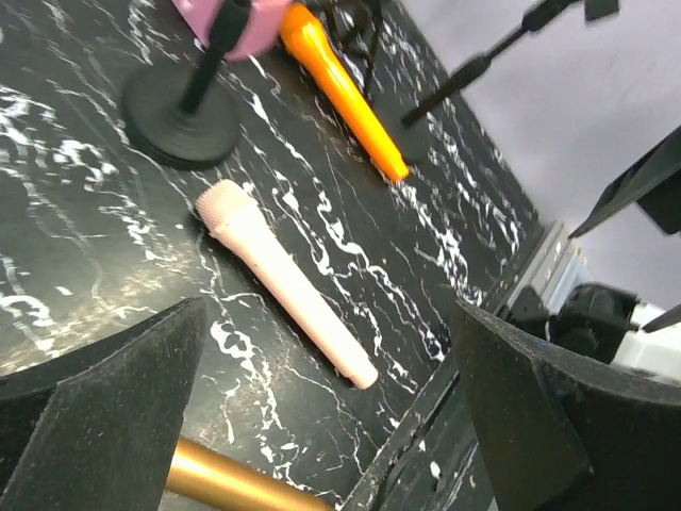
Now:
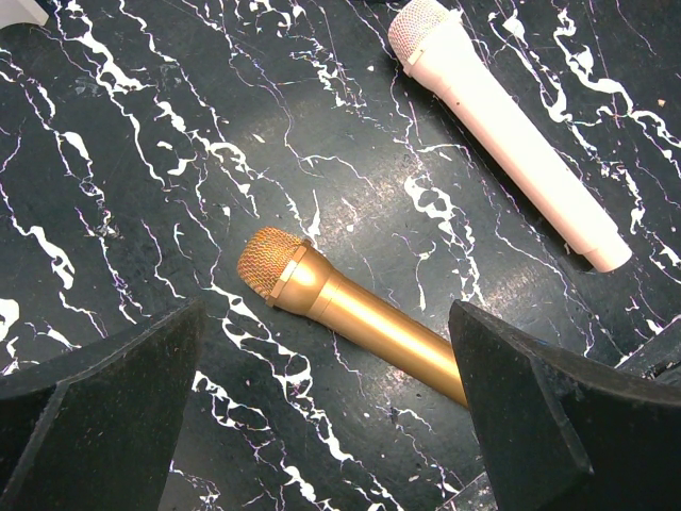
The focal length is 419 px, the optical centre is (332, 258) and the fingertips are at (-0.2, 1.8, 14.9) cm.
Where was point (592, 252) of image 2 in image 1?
[354, 376]
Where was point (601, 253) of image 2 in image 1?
[360, 376]
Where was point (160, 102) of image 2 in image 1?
out of view
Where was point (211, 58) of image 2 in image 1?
[7, 205]
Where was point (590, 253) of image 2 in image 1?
[352, 376]
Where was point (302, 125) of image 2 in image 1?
[111, 277]
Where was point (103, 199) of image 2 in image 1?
out of view
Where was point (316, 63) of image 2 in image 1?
[126, 218]
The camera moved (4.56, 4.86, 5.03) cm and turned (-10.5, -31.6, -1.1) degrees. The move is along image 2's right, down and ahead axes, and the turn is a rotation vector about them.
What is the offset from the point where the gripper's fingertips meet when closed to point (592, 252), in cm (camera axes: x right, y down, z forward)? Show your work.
In image 1: (354, 376)
Lens distortion: small
Without the rotation = (354, 376) rotated by (10.5, 31.6, 1.1) degrees = (613, 313)
Disparity in y = 313 - 252 = 61 px
Pixels from centre = 313 - 258 = 55 px
Depth = (focal length × move down - pixels from centre × move ahead) / disparity = (419 × 4.86 - 55 × 5.03) / 61 = (2036.34 - 276.65) / 61 = 1759.69 / 61 = 28.8 cm
Right of the camera ≈ 18.1 cm
Down from the camera ≈ -0.4 cm
Offset = (right, down, depth) - fingertips = (18.1, -0.4, 28.8) - (-0.2, 1.8, 14.9) = (18.3, -2.2, 13.9) cm
Between the fingers? no
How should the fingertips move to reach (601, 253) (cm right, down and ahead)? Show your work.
In image 1: (360, 376)
Lens distortion: small
Without the rotation = (360, 376) rotated by (10.5, 31.6, 1.1) degrees = (622, 314)
Disparity in y = 314 - 253 = 61 px
Pixels from centre = 314 - 258 = 56 px
Depth = (focal length × move down - pixels from centre × move ahead) / disparity = (419 × 4.86 - 56 × 5.03) / 61 = (2036.34 - 281.68) / 61 = 1754.66 / 61 = 28.8 cm
Right of the camera ≈ 18.7 cm
Down from the camera ≈ -0.4 cm
Offset = (right, down, depth) - fingertips = (18.7, -0.4, 28.8) - (-0.2, 1.8, 14.9) = (18.9, -2.2, 13.9) cm
Between the fingers? no
